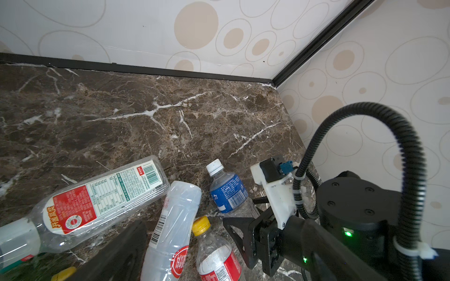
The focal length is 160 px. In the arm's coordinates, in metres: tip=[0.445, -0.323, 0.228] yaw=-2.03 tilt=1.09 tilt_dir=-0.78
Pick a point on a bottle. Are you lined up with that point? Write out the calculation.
Bottle: pixel (166, 254)
Going straight down, the gripper lands at: (161, 234)
Error right in the image ≈ 0.009 m
Error up in the image ≈ -0.021 m
Image right, in the arm's axes = (cos(yaw), sin(yaw)) = (cos(-2.03), sin(-2.03)) = (-0.443, -0.896)
Image up, in the arm's axes = (-sin(yaw), cos(yaw)) = (0.896, -0.443)
Move = error right × image right + error up × image up = 0.009 × (-0.443, -0.896) + (-0.021) × (0.896, -0.443) = (-0.023, 0.001) m
Goal = tip + move = (0.445, -0.323) + (-0.023, 0.001) = (0.422, -0.322) m
Length of the move = √((-0.023)² + 0.001²) = 0.023 m
Lined up (within 0.02 m)? 0.023 ≥ 0.02, so no
